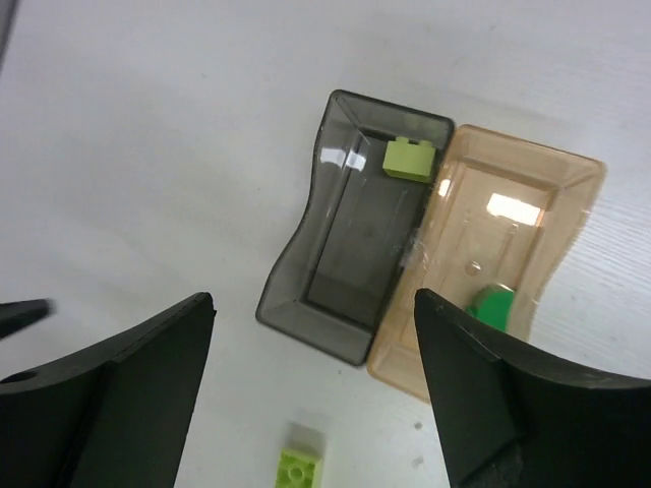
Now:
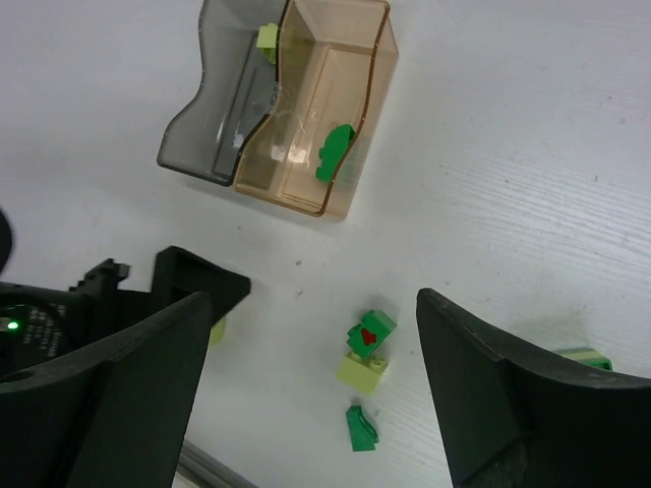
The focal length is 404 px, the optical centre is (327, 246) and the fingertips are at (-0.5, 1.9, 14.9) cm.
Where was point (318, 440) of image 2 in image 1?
out of view
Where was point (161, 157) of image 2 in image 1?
[260, 310]
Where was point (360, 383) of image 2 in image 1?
out of view
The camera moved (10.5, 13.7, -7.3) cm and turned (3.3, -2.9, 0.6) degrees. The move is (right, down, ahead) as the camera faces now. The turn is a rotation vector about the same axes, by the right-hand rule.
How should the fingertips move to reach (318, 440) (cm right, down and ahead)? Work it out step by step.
Match in image 1: out of view, so can't triangulate
Estimated depth: about 34.8 cm
Right of the camera: about -0.7 cm
Down from the camera: about 16.9 cm
From the fingertips = (right, down, depth) - fingertips = (-0.7, 16.9, 34.8) - (-0.5, 1.9, 14.9) = (-0.2, 15.0, 19.9) cm
Would closing now pinch that exact spot? no
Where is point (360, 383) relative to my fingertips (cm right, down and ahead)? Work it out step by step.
Match in image 1: out of view, so can't triangulate
Estimated depth: about 30.7 cm
Right of the camera = (x - centre x) * depth / focal length = (360 - 327) * 30.7 / 404 = 2.5 cm
Down from the camera = (y - centre y) * depth / focal length = (383 - 246) * 30.7 / 404 = 10.4 cm
From the fingertips = (right, down, depth) - fingertips = (2.5, 10.4, 30.7) - (-0.5, 1.9, 14.9) = (3.0, 8.5, 15.8) cm
Would closing now pinch that exact spot? no
